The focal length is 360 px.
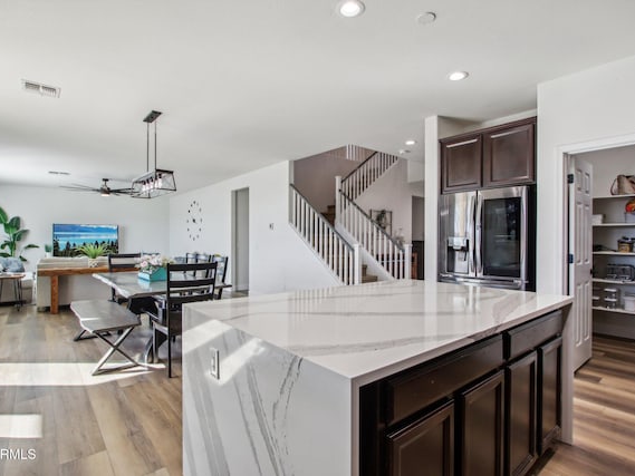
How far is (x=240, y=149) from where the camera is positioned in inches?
224

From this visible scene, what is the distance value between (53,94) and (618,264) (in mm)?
6303

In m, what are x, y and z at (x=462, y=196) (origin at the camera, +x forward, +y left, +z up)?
(3.74, -1.49, 0.42)

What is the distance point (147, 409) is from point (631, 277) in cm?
505

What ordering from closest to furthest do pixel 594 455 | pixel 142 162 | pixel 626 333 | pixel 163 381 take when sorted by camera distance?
pixel 594 455 → pixel 163 381 → pixel 626 333 → pixel 142 162

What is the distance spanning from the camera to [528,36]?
250cm

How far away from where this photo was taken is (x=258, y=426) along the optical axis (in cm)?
117

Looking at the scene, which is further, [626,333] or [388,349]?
[626,333]

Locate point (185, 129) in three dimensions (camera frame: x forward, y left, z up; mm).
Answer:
(4621, 1690, 1388)

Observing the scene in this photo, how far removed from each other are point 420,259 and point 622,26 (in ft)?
19.1

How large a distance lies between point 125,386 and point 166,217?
923 centimetres

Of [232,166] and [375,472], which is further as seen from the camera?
[232,166]

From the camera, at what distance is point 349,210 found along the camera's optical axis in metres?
6.63

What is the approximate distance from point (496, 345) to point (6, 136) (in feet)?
20.3

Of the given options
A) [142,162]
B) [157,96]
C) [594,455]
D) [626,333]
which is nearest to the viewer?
[594,455]

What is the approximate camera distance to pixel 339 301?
5.93 ft

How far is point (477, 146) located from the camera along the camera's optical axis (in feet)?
12.0

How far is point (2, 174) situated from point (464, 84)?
900cm

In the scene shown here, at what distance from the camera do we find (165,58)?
2786 mm

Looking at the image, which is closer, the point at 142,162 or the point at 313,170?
the point at 142,162

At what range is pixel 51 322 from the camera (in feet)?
16.2

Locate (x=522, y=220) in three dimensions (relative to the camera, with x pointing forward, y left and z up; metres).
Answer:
(3.32, -1.87, 0.16)

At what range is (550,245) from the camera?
323 cm
